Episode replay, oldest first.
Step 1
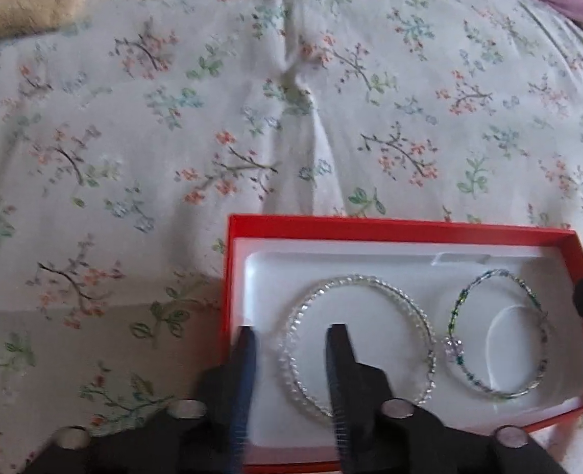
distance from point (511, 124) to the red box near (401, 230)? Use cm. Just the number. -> 20.8
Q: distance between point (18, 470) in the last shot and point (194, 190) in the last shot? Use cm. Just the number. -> 18.3
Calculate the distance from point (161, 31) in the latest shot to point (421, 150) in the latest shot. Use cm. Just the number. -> 22.5
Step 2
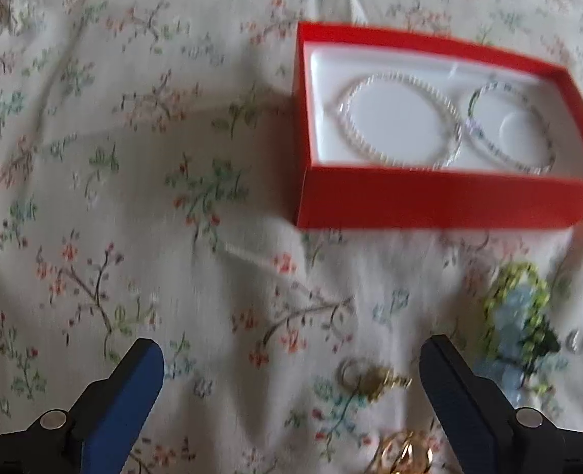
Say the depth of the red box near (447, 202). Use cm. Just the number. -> 16.0
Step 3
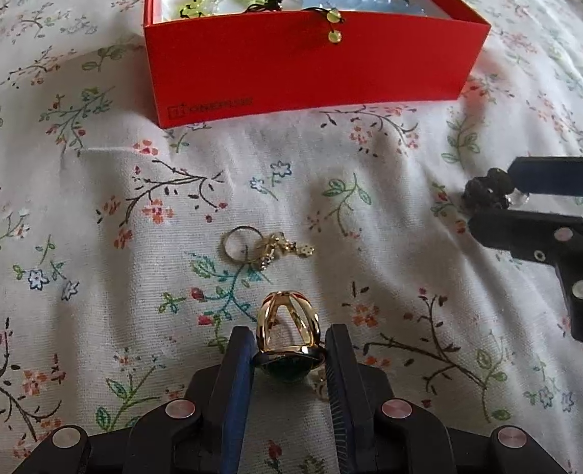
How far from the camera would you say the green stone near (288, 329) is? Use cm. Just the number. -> 11.8
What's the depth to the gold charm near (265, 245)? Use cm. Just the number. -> 14.7
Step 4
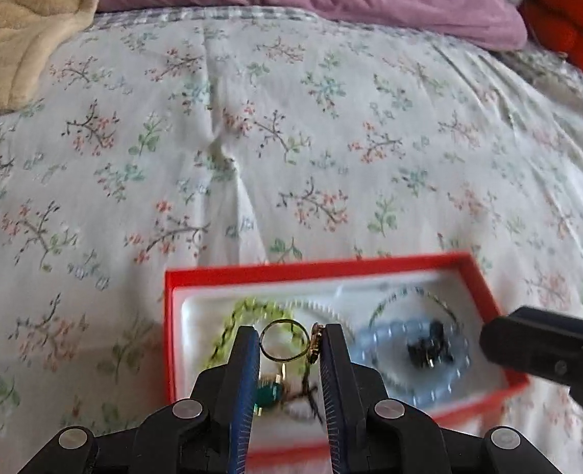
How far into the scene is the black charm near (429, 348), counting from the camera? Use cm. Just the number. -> 18.1
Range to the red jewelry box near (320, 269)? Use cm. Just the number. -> 19.7
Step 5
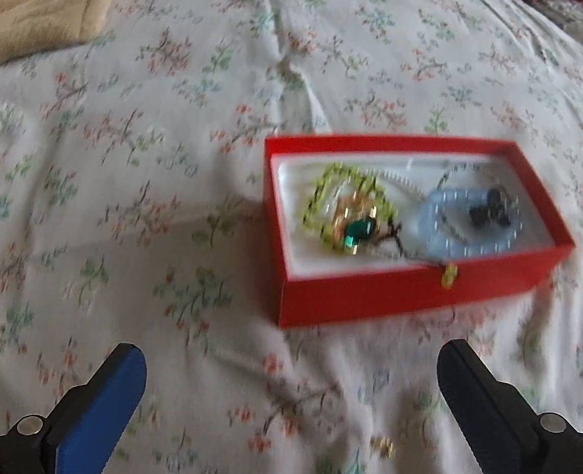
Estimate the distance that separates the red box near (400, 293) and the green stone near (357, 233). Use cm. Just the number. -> 4.0
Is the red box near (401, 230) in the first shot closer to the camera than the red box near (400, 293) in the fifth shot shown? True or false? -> true
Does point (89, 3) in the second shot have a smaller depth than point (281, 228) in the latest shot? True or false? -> false
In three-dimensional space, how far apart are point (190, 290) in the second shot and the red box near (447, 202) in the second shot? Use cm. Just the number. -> 12.7
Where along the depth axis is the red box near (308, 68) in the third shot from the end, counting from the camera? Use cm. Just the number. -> 16.5
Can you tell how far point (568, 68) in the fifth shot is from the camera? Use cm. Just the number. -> 37.6
